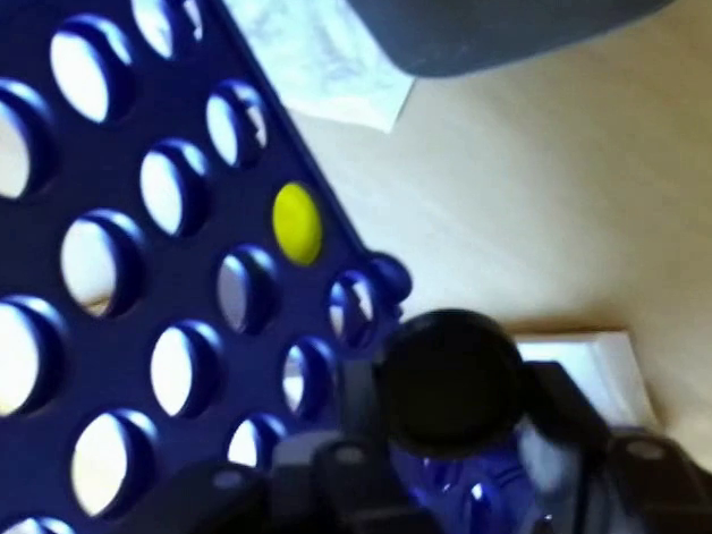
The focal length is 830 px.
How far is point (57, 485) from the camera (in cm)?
18.0
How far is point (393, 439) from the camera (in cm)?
16.3
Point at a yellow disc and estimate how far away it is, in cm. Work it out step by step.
Pixel: (296, 213)
Endpoints: (286, 185), (308, 265)
Span in pixels = sqrt((308 - 286)^2 + (265 - 185)^2) = 83 px
Real span ≈ 2.6 cm
Depth = focal length * real span / span in pixels = 830 * 2.6 / 83 = 26.0 cm
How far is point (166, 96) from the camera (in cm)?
22.1
